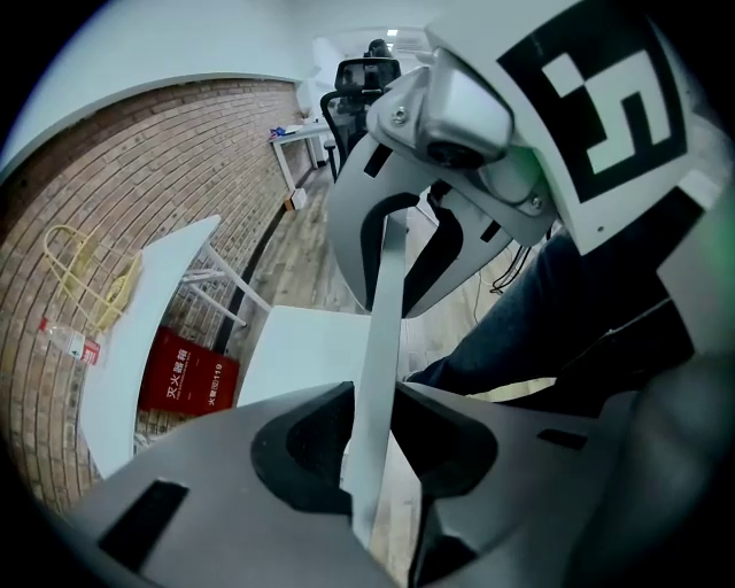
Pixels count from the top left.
- What distance separates the spot at (378, 148) from the spot at (250, 284) (m)?
= 1.49
- is the spot at (378, 148) behind the spot at (230, 211) depth-wise
= No
- I want the one farther from the camera, the spot at (288, 267) or the spot at (277, 229).
= spot at (277, 229)
- Which has the larger distance to the camera, the spot at (464, 286) or the spot at (270, 264)?
= spot at (270, 264)
- How far is the spot at (250, 284) from where the picture was taken (m)?
= 1.23
- Q: distance between the spot at (464, 286) and the spot at (270, 264) (m)?
= 1.50
